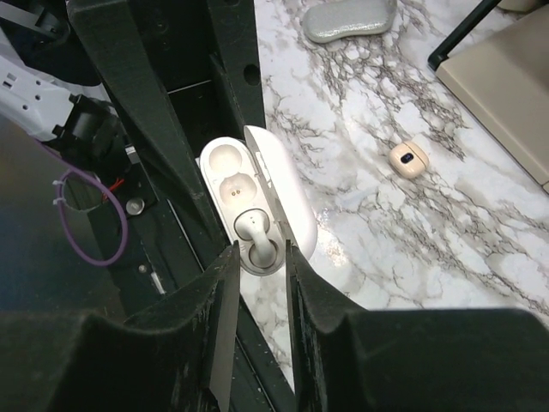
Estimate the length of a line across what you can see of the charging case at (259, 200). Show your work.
Real size ≈ 3.9 cm
Edge pixels: (221, 217), (300, 184)
Size in pixels = √((300 - 221)² + (217 - 184)²) = 86 px
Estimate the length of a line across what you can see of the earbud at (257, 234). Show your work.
Real size ≈ 2.7 cm
Edge pixels: (246, 212), (272, 264)
Size in pixels = √((272 - 246)² + (264 - 212)²) = 58 px
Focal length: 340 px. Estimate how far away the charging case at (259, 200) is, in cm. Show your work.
Distance = focal length × real size / size in pixels = 340 × 3.9 / 86 = 15.4 cm
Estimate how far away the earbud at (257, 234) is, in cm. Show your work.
Distance = focal length × real size / size in pixels = 340 × 2.7 / 58 = 15.8 cm
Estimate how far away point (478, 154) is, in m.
0.49
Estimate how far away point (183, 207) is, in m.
0.18
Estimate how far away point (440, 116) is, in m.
0.52
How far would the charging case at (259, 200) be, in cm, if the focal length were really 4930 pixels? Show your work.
Distance = focal length × real size / size in pixels = 4930 × 3.9 / 86 = 223.6 cm
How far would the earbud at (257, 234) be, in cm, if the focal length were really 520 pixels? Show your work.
Distance = focal length × real size / size in pixels = 520 × 2.7 / 58 = 24.2 cm
